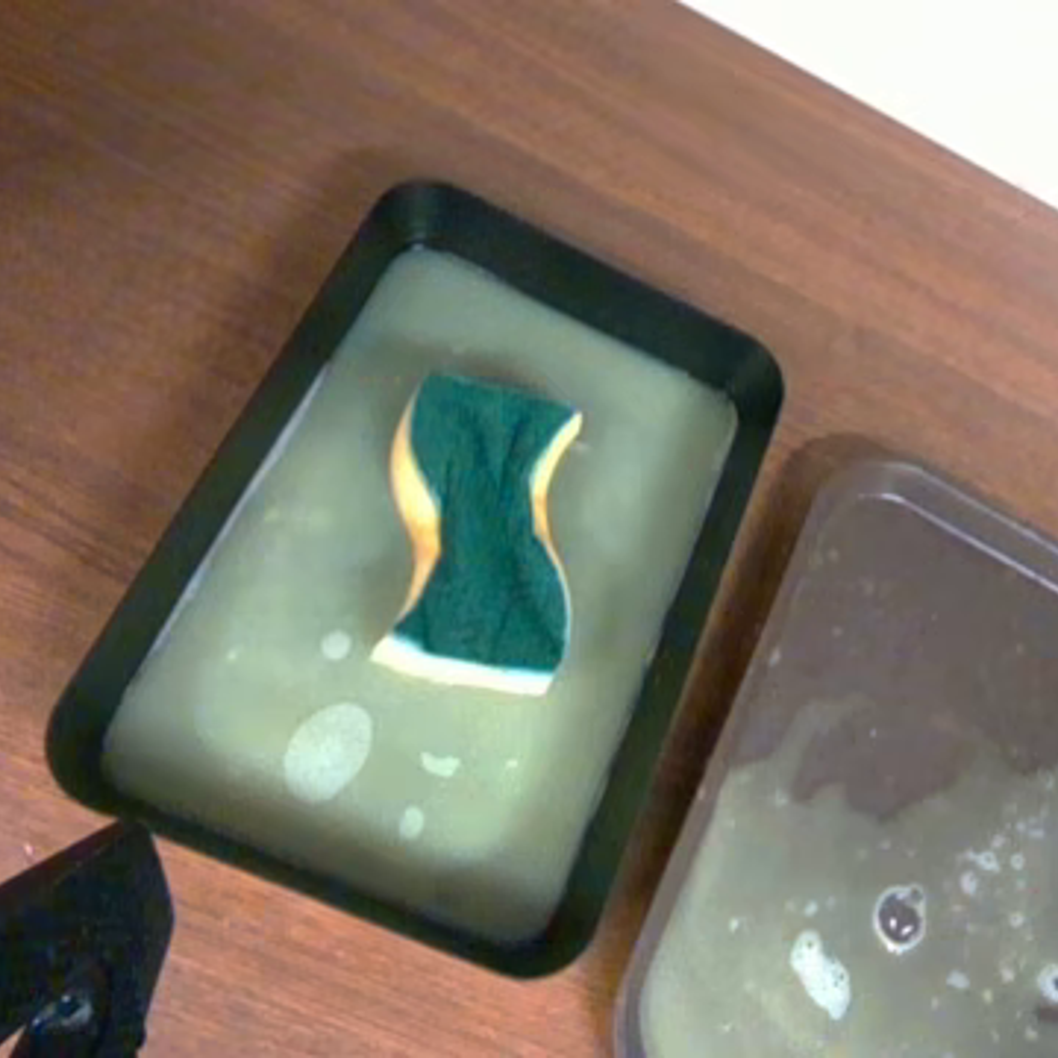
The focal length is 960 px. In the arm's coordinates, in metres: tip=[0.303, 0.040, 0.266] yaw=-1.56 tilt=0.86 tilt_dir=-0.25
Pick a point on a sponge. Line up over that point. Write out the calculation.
Sponge: pixel (480, 633)
Spot straight below the gripper: (420, 887)
Offset right in the image ≈ 0.011 m
Offset up in the image ≈ 0.087 m
Image right, in the arm's axes = (cos(yaw), sin(yaw)) = (cos(-1.56), sin(-1.56)) = (0.011, -1.000)
Image up, in the arm's axes = (-sin(yaw), cos(yaw)) = (1.000, 0.011)
Move = offset right * image right + offset up * image up = 0.011 * (0.011, -1.000) + 0.087 * (1.000, 0.011) = (0.087, -0.010) m
Goal = tip + move = (0.303, 0.040) + (0.087, -0.010) = (0.390, 0.030) m
Length of the move = sqrt(0.087^2 + (-0.010)^2) = 0.088 m
Lined up before the move (within 0.02 m)? 0.088 >= 0.02, so no
